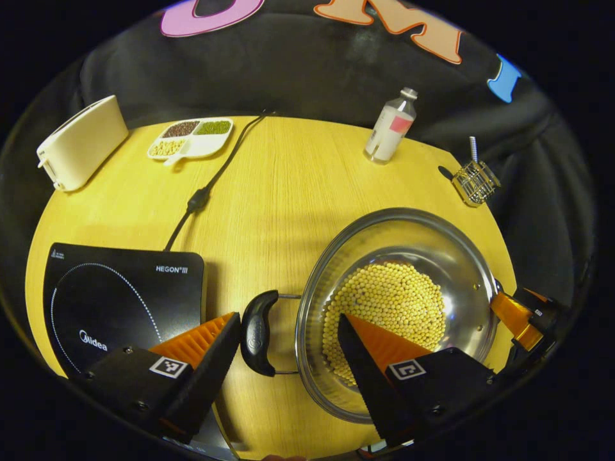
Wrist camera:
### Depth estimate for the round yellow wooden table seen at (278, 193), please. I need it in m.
roughly 0.298m

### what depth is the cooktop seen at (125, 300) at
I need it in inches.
roughly 5.1in

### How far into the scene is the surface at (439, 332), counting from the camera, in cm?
roughly 20.5cm

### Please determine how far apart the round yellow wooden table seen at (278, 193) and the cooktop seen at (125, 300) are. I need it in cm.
roughly 25.7cm

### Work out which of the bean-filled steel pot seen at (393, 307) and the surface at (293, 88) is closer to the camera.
the bean-filled steel pot seen at (393, 307)

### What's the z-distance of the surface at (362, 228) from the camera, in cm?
roughly 19.5cm

